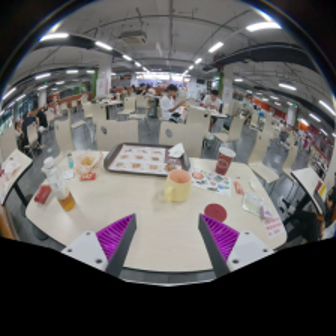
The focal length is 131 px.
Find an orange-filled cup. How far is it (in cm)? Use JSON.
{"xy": [179, 186], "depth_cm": 43.1}
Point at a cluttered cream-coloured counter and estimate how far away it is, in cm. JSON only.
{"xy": [150, 203], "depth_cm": 46.1}
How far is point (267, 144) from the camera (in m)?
1.391
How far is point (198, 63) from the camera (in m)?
5.633
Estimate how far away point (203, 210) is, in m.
0.448
